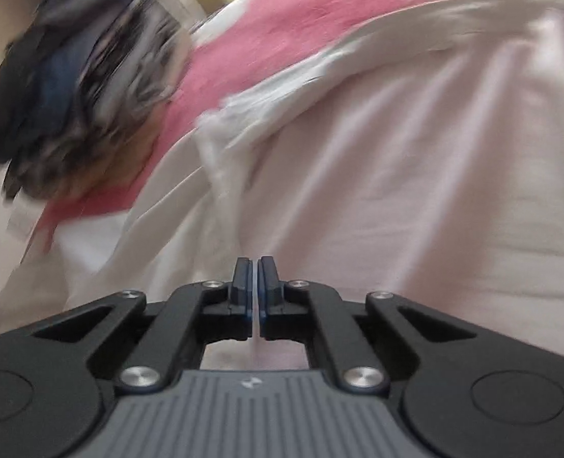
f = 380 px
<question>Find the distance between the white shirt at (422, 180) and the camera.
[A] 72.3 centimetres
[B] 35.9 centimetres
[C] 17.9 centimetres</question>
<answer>C</answer>
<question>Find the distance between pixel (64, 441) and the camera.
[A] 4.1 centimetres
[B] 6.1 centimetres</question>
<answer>A</answer>
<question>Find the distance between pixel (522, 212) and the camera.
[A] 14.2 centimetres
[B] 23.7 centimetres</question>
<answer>A</answer>
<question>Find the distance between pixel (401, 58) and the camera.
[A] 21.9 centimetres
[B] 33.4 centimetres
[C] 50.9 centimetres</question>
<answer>A</answer>
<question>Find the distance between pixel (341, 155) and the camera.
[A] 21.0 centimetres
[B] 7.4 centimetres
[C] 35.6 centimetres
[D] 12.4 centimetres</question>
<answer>A</answer>
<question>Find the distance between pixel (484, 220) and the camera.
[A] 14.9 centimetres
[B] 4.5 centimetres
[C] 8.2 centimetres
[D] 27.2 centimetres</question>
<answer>A</answer>
